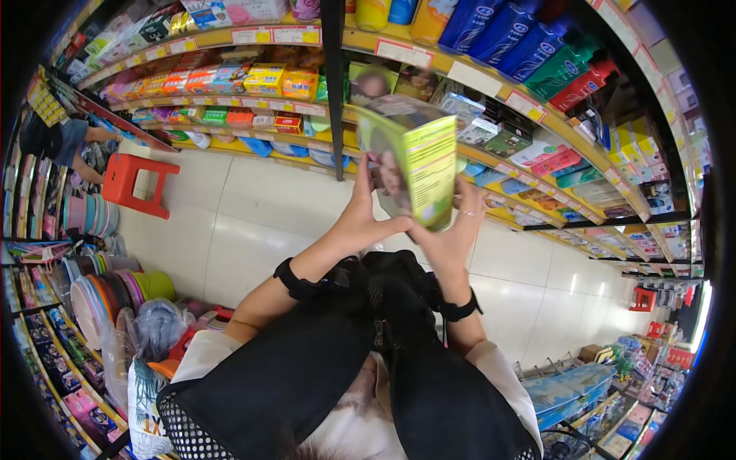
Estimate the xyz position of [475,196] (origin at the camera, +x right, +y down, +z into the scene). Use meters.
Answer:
(0.135, -0.036, 0.250)

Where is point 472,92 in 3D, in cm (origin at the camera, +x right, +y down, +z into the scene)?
(23.4, -27.8, 38.9)

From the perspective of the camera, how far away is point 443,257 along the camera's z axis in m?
0.265

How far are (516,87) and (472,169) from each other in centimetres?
47.8

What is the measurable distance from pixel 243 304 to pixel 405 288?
288 millimetres

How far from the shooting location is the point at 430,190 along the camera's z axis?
25.0 centimetres

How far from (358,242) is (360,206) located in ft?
0.141

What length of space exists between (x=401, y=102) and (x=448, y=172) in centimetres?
9.4

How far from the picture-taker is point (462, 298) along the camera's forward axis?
11.02 inches

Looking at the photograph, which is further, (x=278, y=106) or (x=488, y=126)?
(x=278, y=106)

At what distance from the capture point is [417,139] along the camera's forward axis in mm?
195

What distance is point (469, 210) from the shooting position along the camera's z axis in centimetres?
25.0

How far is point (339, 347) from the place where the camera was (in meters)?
0.280

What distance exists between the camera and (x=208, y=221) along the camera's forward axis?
1219 millimetres

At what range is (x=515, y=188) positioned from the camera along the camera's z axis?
0.749 meters

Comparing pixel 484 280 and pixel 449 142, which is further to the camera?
pixel 484 280

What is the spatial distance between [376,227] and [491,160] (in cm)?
52.3

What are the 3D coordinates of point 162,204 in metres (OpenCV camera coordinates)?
(-1.294, -0.151, 1.144)

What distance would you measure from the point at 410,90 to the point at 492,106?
0.213 metres

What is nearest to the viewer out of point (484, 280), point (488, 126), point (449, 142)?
point (449, 142)

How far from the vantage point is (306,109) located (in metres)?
0.561

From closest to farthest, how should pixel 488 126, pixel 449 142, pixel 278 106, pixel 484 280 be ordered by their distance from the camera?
1. pixel 449 142
2. pixel 488 126
3. pixel 278 106
4. pixel 484 280
